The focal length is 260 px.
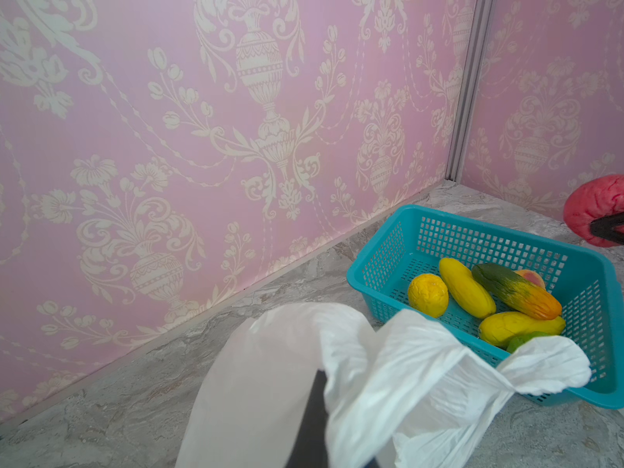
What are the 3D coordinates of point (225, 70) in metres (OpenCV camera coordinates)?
(-0.138, -0.250, 0.437)

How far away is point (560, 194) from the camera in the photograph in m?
0.66

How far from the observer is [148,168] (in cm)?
44.0

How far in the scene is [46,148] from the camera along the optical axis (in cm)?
37.2

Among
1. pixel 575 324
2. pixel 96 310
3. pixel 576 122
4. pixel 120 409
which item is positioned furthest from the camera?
pixel 576 122

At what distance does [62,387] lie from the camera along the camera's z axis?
51.8cm

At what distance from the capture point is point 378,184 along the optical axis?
74.3cm

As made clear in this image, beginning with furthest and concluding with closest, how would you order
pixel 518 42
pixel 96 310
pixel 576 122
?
pixel 518 42 → pixel 576 122 → pixel 96 310

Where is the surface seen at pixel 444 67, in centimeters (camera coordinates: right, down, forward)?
(36.4, -42.8, 68.4)

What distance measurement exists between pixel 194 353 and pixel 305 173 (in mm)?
403

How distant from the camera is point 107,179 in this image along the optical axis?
41.9cm

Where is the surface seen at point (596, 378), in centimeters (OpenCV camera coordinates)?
(34.6, 16.4, 29.2)

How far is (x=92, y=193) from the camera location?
1.368 ft

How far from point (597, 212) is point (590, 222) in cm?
1.3

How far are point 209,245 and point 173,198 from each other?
4.43 inches

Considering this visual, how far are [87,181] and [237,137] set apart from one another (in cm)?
22.8

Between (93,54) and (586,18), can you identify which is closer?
(93,54)

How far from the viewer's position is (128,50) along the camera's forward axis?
37.0 cm

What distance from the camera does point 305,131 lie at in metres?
0.55

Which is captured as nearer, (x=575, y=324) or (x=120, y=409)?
(x=575, y=324)

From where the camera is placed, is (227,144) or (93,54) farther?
(227,144)

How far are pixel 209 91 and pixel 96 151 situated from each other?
180 millimetres

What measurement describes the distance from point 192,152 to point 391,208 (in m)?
0.58
